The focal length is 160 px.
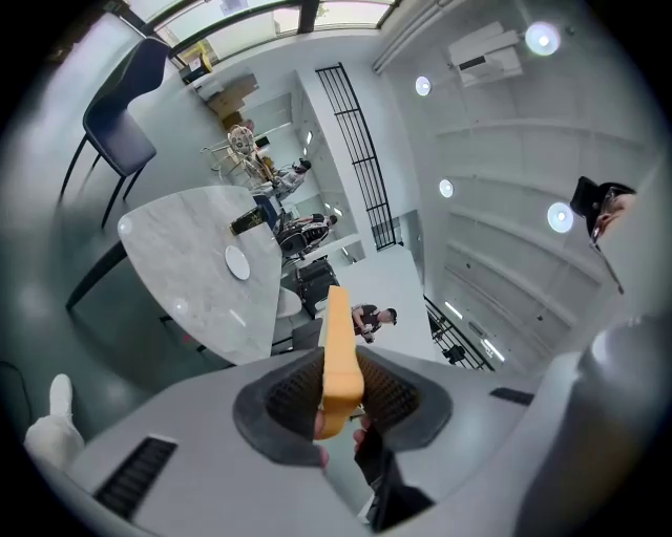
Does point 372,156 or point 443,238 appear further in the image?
point 443,238

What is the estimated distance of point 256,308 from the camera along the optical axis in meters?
0.61

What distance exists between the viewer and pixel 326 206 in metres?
6.58

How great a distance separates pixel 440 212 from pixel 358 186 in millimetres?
3224

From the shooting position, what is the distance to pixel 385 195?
4.59m

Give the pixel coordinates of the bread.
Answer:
[338, 347]

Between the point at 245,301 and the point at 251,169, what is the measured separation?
8.733 ft

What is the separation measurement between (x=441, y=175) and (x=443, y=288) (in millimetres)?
4981

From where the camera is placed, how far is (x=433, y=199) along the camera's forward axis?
4740mm

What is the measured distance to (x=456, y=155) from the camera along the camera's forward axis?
11.430 feet

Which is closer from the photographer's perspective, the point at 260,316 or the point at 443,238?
the point at 260,316

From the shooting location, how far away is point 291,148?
561.8cm

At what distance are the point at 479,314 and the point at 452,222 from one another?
12.318 feet

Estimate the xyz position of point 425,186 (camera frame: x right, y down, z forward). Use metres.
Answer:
(2.961, -2.785, 4.521)

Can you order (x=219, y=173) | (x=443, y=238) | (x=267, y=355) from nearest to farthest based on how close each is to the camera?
(x=267, y=355), (x=219, y=173), (x=443, y=238)

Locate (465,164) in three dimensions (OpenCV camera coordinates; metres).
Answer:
(3.753, -3.081, 3.346)

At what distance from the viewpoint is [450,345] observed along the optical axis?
13.579 feet

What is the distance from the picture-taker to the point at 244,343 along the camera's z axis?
439 millimetres
